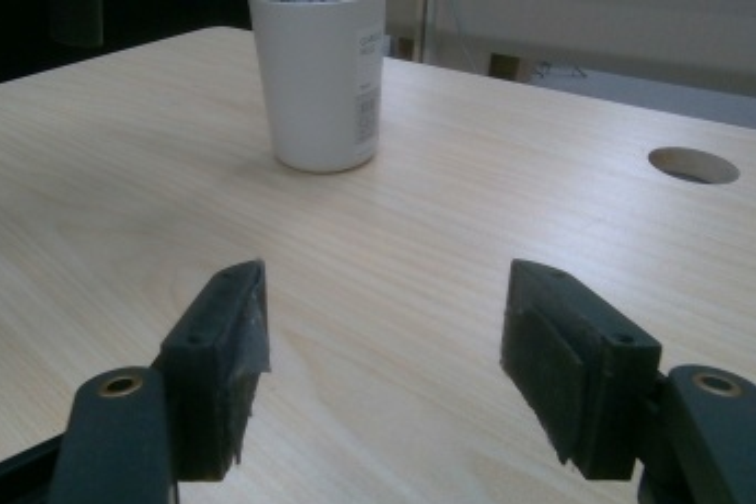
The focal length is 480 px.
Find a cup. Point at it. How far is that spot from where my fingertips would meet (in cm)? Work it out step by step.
Where the fingertips would meet: at (380, 290), depth ≈ 11.2 cm
Cup: at (318, 36), depth ≈ 23.9 cm
Ahead = object depth - fingertip depth = 23.9 - 11.2 = 12.7 cm
Right of the fingertips ≈ -2.1 cm
Down from the fingertips ≈ -12.1 cm
Total distance = √(ahead² + right² + down²) = √(12.7² + (-2.1)² + (-12.1)²) = 17.7 cm
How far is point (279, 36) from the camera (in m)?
0.244
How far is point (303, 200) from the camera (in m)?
0.274
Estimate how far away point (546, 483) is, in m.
0.143
